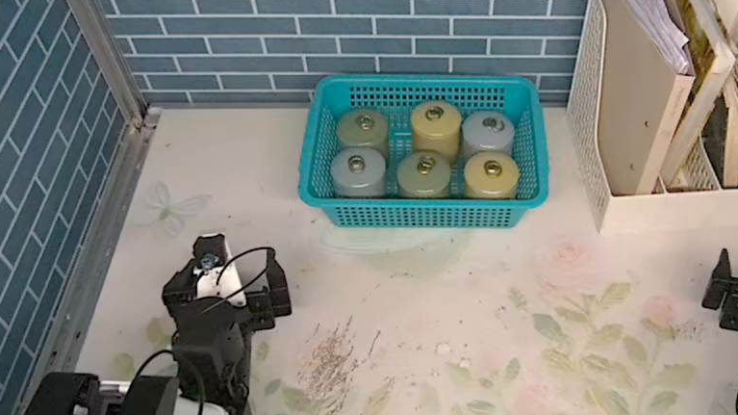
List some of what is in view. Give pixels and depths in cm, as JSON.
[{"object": "yellow book in organizer", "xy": [702, 57], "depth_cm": 94.3}]
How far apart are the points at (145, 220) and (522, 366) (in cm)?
61.0
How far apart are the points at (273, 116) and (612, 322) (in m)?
0.686
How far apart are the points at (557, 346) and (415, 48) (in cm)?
53.2
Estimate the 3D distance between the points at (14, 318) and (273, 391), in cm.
35.7
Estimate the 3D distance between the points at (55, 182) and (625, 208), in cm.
83.3
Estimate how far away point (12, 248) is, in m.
0.919
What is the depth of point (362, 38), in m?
1.163
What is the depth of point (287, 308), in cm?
87.0
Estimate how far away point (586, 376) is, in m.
0.927
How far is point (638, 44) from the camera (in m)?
0.894
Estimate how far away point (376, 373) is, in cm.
92.7
